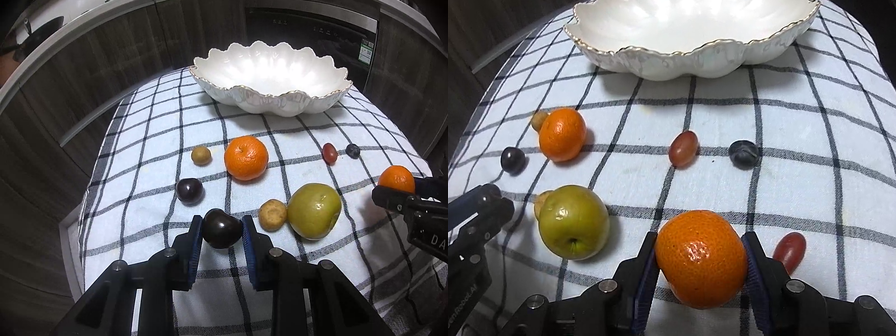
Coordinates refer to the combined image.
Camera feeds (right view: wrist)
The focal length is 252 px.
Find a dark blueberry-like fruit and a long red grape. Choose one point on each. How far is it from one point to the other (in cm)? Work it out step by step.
Dark blueberry-like fruit: at (743, 154), depth: about 17.6 cm
Long red grape: at (790, 249), depth: about 13.7 cm
Gap across the image: about 6.2 cm
Depth gap = 17.6 - 13.7 = 3.9 cm
Straight-line distance = sqrt(gap across the image^2 + depth gap^2) = sqrt(6.2^2 + 3.9^2) = 7.3 cm
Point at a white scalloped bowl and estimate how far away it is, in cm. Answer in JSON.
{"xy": [697, 61], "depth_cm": 17.6}
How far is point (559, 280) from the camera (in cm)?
14.8
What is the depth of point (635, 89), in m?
0.241
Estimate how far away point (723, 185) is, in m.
0.178
